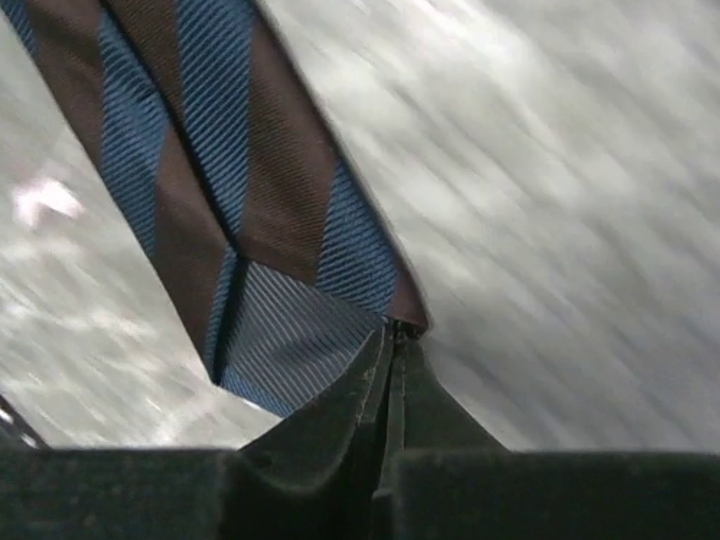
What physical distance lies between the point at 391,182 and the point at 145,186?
0.07 m

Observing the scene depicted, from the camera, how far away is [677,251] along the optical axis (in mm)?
108

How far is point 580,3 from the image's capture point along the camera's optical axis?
0.319ft

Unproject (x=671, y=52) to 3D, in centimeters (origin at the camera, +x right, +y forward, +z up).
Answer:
(4.9, 9.4, 3.4)

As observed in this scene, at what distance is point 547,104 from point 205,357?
0.406 ft

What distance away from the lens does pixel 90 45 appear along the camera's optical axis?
150 millimetres

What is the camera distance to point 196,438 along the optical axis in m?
0.22

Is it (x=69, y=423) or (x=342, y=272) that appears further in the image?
(x=69, y=423)

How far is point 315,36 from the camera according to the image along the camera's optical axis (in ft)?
0.41

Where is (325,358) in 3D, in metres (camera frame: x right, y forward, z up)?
(-0.009, 0.166, -0.023)

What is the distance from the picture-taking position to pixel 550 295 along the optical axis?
0.13 meters

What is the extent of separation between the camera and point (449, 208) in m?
0.13

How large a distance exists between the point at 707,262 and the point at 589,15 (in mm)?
48

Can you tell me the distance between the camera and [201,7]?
12.9 centimetres

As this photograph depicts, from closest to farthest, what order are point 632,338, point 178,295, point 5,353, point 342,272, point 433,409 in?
point 433,409 → point 632,338 → point 342,272 → point 178,295 → point 5,353

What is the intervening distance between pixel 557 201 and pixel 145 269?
123 mm

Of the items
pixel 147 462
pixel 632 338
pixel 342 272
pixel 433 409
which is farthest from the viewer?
pixel 342 272

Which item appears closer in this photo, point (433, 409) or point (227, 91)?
point (433, 409)

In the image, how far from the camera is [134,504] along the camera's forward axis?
0.03m

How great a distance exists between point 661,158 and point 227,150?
0.301ft

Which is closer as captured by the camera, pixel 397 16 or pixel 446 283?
pixel 397 16

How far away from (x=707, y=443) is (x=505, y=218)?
0.06 metres

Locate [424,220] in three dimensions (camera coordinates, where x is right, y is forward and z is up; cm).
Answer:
(1.4, 13.2, 1.1)
